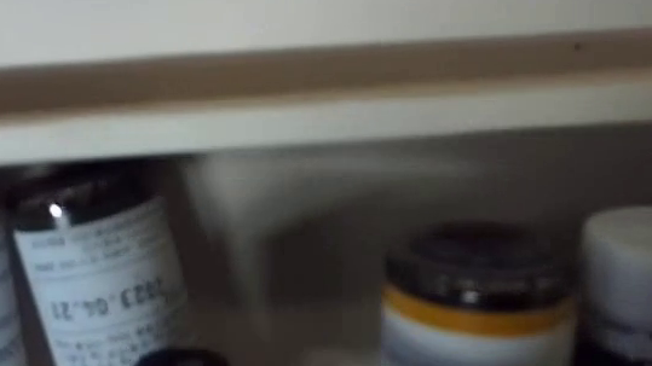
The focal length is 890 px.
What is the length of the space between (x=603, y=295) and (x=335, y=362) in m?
0.061

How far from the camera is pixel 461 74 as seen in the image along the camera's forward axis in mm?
153

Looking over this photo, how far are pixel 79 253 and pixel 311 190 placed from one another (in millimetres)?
42

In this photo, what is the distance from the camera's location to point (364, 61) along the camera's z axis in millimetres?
153

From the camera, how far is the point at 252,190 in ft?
0.515

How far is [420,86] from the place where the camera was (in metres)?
0.148

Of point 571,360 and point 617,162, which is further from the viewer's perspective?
point 617,162

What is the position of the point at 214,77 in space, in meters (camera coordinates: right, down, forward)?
(-0.019, -0.018, 0.153)

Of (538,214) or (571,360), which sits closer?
(571,360)

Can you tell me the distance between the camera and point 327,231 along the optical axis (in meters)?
0.159

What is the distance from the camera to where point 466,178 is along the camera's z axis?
15.7 centimetres

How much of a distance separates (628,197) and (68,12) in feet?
0.334

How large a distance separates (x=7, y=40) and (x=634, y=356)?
0.111m

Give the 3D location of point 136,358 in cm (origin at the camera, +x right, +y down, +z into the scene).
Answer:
(-3.0, 2.8, 14.1)

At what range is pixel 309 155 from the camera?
156mm

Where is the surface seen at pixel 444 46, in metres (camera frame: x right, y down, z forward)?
(0.020, -0.023, 0.152)

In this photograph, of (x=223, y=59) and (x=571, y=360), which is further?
(x=223, y=59)

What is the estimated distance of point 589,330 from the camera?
0.121 metres

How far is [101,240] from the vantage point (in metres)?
0.137
